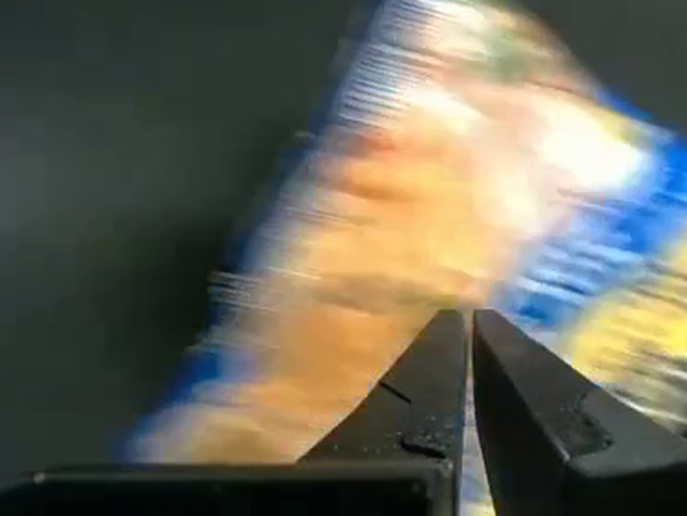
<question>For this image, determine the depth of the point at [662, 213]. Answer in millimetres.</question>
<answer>About 112mm</answer>
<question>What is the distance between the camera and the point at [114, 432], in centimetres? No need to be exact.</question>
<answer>About 16cm</answer>
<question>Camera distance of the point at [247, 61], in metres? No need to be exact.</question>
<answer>About 0.14m</answer>
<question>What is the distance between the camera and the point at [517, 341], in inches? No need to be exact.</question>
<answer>About 3in</answer>
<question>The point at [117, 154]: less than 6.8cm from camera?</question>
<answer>No</answer>
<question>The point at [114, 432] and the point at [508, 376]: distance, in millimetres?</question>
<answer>About 114mm</answer>
